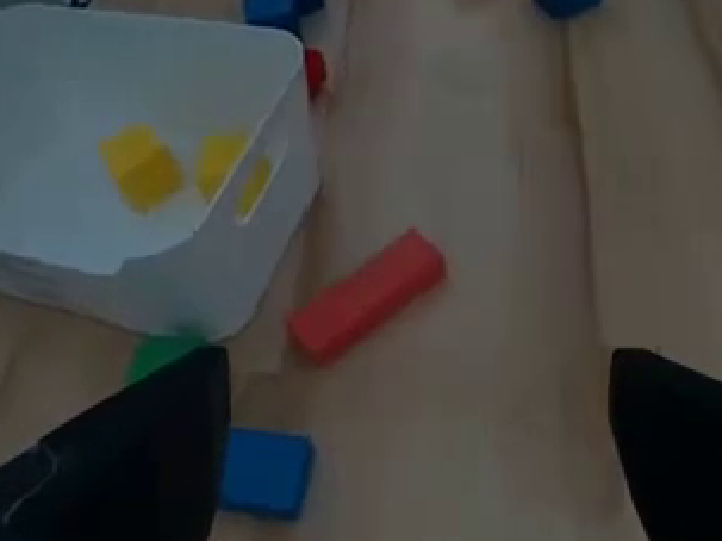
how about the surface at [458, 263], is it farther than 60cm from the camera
No.
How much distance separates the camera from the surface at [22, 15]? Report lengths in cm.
41.1
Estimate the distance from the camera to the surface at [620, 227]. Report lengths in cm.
36.4
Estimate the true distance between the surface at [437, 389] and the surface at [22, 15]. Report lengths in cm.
29.8
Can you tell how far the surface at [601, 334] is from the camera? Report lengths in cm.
33.2
